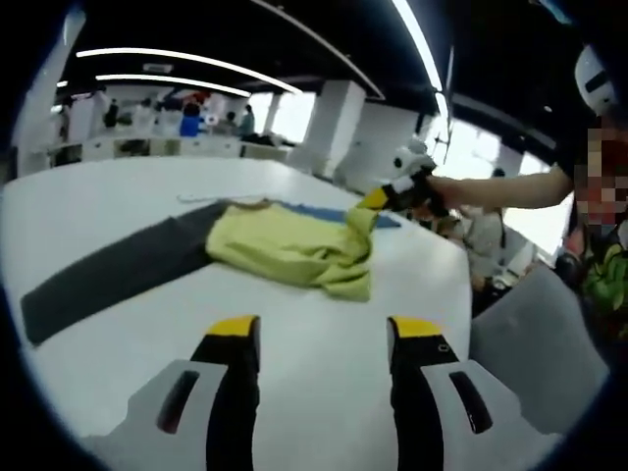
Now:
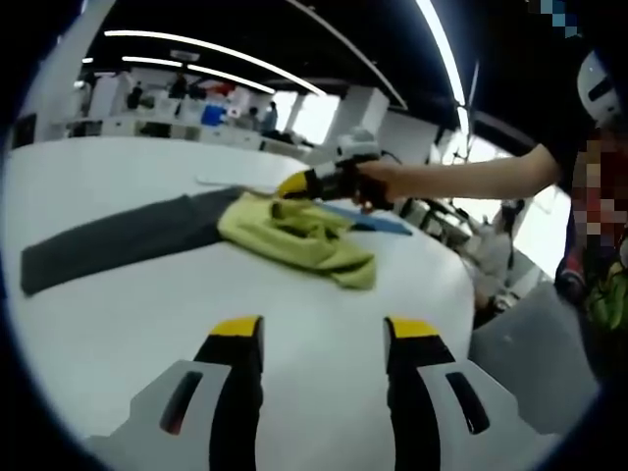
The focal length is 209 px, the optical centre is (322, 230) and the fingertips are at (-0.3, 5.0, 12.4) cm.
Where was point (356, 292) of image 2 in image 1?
[354, 302]
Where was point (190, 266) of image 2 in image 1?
[185, 294]
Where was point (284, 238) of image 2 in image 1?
[275, 253]
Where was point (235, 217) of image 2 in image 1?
[223, 235]
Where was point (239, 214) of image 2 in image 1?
[227, 231]
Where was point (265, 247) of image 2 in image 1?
[257, 265]
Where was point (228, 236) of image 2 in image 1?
[218, 257]
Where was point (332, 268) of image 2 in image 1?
[327, 280]
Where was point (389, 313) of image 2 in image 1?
[390, 314]
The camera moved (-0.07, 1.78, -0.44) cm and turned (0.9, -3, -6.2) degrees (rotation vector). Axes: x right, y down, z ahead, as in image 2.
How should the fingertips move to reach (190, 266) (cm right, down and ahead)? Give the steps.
In image 1: (185, 294)
Lens distortion: too large to triangulate
Estimated depth ≈ 19.4 cm
Right of the camera ≈ -14.4 cm
Down from the camera ≈ 4.0 cm
Offset = (right, down, depth) - fingertips = (-14.4, 4.0, 19.4) - (-0.3, 5.0, 12.4) = (-14.1, -1.0, 7.0) cm
Between the fingers? no
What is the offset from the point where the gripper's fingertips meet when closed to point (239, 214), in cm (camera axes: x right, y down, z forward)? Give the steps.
In image 1: (227, 231)
Lens distortion: small
Corrected for the turn = (227, 231) rotated by (-0.9, 3, 6.2) degrees = (240, 225)
Parallax in y = 225 - 214 = 11 px
Pixels from centre = 225 - 230 = -5 px
Depth = (focal length × move down - pixels from centre × move ahead) / parallax = (209 × 1.78 - (-5) × (-0.44)) / 11 = (372.02 - 2.2) / 11 = 369.82 / 11 = 33.6 cm
Right of the camera ≈ -14.0 cm
Down from the camera ≈ -2.7 cm
Offset = (right, down, depth) - fingertips = (-14.0, -2.7, 33.6) - (-0.3, 5.0, 12.4) = (-13.7, -7.7, 21.2) cm
Between the fingers? no
